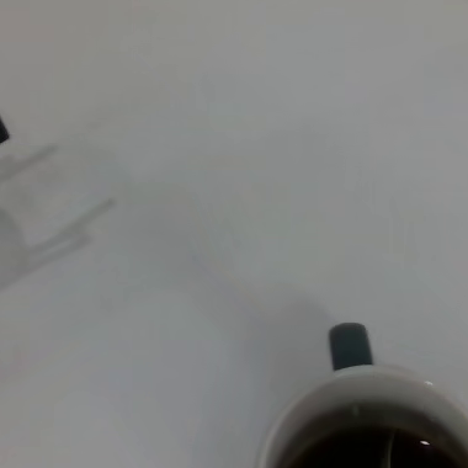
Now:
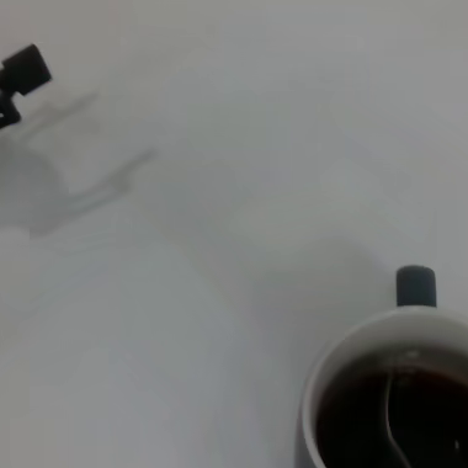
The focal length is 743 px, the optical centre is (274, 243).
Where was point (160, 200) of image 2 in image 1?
[123, 253]
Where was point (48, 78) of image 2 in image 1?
[7, 137]
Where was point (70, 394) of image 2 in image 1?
[28, 457]
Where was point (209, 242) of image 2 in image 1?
[172, 295]
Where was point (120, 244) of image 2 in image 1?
[81, 299]
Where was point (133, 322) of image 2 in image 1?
[94, 379]
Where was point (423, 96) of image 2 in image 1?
[383, 147]
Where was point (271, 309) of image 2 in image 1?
[234, 365]
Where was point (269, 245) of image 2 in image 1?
[232, 298]
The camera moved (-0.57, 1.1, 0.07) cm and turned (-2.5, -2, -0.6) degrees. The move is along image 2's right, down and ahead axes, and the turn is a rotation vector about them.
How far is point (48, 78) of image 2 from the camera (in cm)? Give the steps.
Same point in image 1: (7, 137)
Lens distortion: small
Without the rotation = (7, 137) rotated by (2.5, 2, 0.6) degrees = (35, 102)
Shift in y = 102 - 78 = 24 px
Pixels from centre = 102 - 243 = -141 px
Depth = (focal length · move down - pixels from centre · move ahead) / shift = (743 · 1.1 - (-141) · 0.07) / 24 = (817.3 - (-9.87)) / 24 = 827.17 / 24 = 34.5 cm
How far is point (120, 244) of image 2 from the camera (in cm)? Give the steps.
Same point in image 1: (81, 299)
Lens distortion: small
Without the rotation = (81, 299) rotated by (2.5, 2, 0.6) degrees = (108, 264)
Shift in y = 264 - 244 = 20 px
Pixels from centre = 264 - 243 = 21 px
Depth = (focal length · move down - pixels from centre · move ahead) / shift = (743 · 1.1 - 21 · 0.07) / 20 = (817.3 - 1.47) / 20 = 815.83 / 20 = 40.8 cm
